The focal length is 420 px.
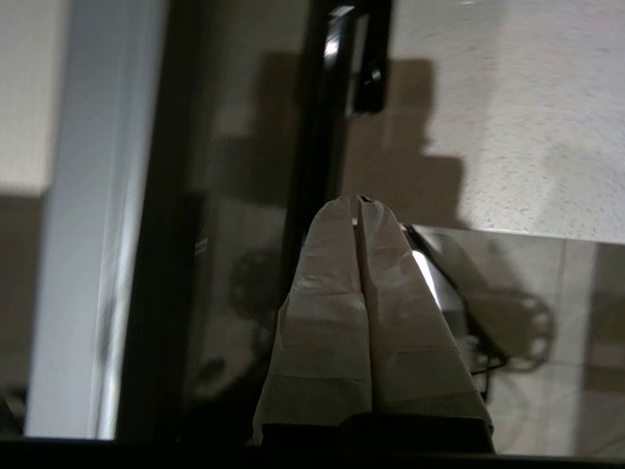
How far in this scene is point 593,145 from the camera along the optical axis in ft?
1.099

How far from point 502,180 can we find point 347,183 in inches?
5.15

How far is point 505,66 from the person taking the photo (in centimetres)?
34.8

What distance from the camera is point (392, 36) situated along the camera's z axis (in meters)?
0.366

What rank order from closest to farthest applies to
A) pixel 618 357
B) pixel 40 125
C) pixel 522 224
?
pixel 522 224 < pixel 40 125 < pixel 618 357

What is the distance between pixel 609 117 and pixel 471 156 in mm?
109

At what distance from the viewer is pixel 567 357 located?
3.606ft

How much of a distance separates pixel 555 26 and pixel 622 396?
1126 mm

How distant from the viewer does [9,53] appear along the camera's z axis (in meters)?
0.477

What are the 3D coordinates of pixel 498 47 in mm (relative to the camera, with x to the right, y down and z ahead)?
(156, -156, 348)

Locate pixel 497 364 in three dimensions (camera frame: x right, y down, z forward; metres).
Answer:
(0.511, 0.360, 1.149)

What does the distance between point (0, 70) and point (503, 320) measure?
1.174 metres

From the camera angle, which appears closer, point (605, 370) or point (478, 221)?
point (478, 221)

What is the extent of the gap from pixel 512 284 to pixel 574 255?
166mm

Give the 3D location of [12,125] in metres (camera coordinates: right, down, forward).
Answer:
(-0.348, -0.126, 0.480)

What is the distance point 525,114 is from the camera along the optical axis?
346mm

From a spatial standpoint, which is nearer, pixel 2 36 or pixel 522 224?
pixel 522 224

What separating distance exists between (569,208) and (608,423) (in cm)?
108.2

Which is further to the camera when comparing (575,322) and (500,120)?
(575,322)

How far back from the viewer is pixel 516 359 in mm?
1135

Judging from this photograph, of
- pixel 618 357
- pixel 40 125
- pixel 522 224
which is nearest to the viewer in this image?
pixel 522 224

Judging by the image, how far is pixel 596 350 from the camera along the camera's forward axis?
3.534ft

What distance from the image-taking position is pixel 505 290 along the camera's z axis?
1119 millimetres
